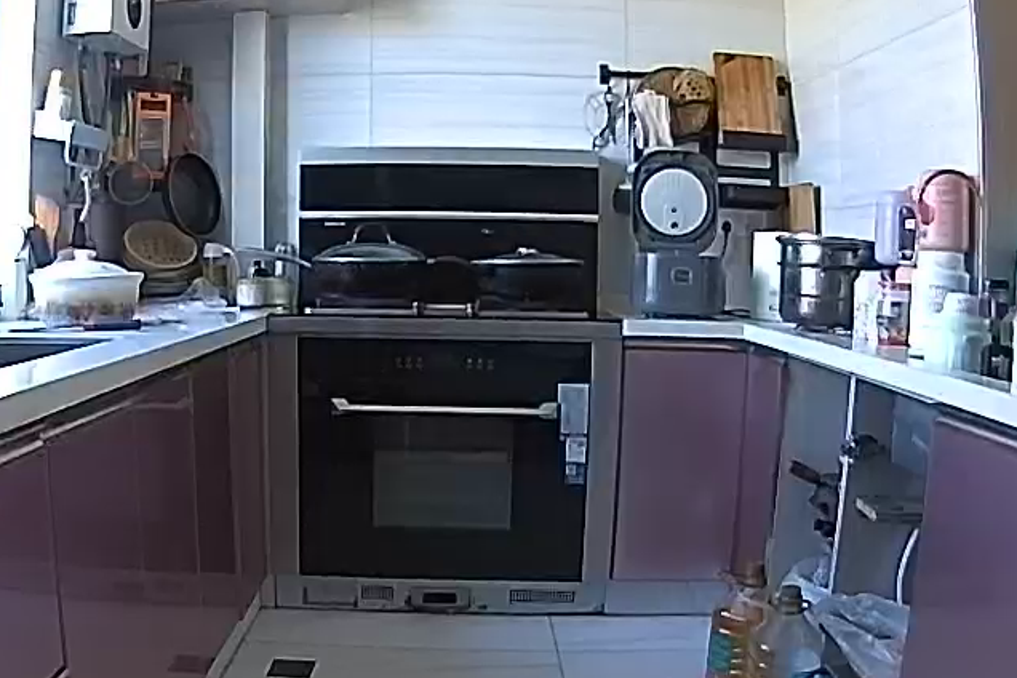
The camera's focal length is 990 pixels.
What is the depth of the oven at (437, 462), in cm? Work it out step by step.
True span ≈ 88.2 cm
Opposite edges: (273, 458), (615, 467)
Span in the image = √((615 − 273)² + (467 − 458)²) = 342 px
Distance from the camera = focal length × true span / span in the image = 990 × 88.2 / 342 = 255.3 cm
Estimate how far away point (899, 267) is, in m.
1.916
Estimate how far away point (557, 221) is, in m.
2.771
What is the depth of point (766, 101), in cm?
279.8
